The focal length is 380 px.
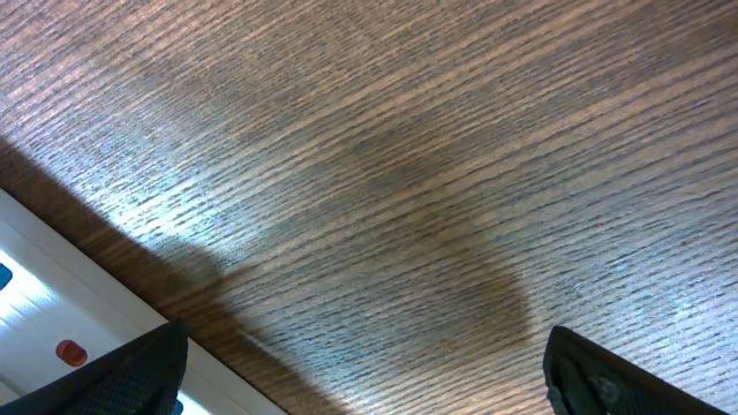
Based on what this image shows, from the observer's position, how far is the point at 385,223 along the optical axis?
0.342 feet

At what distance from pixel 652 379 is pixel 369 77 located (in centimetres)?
8.8

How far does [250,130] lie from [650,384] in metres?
0.104

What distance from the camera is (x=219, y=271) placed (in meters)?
0.111

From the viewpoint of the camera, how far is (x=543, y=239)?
10.2cm

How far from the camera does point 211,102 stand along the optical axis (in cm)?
10.3

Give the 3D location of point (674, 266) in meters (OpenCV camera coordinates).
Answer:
(0.083, 0.016, 0.100)

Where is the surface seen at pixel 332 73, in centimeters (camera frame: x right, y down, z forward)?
(-0.9, -3.5, 9.9)

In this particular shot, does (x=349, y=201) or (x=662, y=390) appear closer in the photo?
(x=662, y=390)

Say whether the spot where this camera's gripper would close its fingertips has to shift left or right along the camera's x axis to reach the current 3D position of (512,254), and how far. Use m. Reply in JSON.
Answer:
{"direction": "right", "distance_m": 0.041}

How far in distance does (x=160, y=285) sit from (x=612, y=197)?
131mm

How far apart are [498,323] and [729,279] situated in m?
0.062

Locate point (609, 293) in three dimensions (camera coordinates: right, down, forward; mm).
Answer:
(68, 24, 103)

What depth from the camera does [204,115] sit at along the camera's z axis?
0.103 meters

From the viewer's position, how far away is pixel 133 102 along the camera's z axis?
10.4 centimetres

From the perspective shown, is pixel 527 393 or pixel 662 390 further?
pixel 527 393

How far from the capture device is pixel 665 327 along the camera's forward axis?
0.338 feet

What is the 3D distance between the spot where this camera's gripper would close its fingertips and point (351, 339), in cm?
1.8

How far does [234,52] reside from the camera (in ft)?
0.328

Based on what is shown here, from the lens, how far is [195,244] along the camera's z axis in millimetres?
110

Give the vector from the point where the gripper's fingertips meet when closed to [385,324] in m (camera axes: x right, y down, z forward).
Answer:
(0.006, 0.000, 0.015)

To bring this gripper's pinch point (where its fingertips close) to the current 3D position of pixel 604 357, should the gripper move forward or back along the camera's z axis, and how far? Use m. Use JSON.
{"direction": "back", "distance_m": 0.021}

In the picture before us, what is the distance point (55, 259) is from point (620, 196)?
156mm

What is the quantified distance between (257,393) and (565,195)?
0.350 feet
